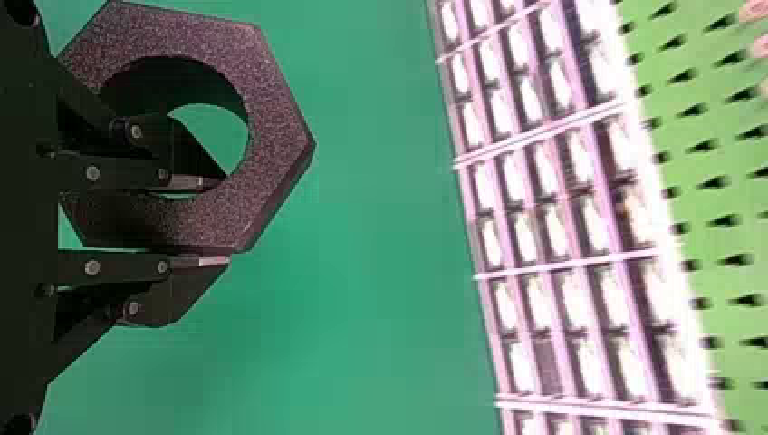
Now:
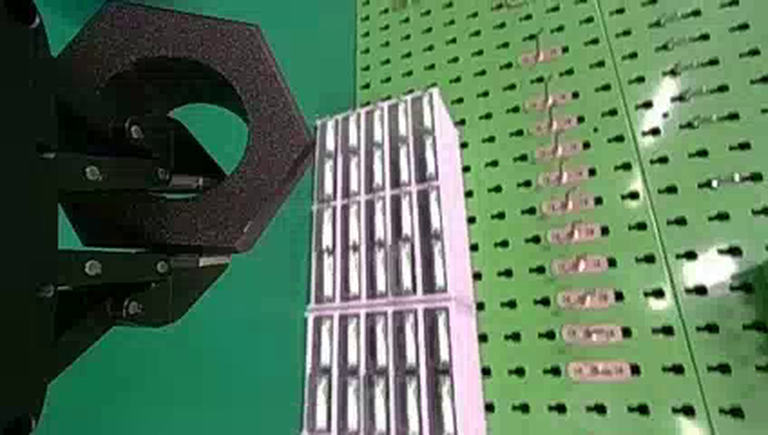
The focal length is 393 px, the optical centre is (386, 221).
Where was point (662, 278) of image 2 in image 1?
out of view
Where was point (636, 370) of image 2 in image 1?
out of view
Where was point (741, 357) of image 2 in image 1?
out of view
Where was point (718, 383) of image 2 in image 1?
out of view
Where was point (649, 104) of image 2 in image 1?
out of view
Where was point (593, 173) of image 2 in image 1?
out of view
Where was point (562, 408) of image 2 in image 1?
out of view
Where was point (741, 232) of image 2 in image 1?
out of view
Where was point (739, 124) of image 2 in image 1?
out of view
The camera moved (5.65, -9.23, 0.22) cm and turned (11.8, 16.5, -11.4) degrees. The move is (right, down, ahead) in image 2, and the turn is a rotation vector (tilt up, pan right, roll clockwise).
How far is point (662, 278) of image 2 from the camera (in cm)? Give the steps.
Same point in image 1: out of view, so can't triangulate
Estimated depth ≈ 54.4 cm
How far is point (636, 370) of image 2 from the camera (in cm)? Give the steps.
Same point in image 1: out of view, so can't triangulate
Estimated depth ≈ 52.9 cm
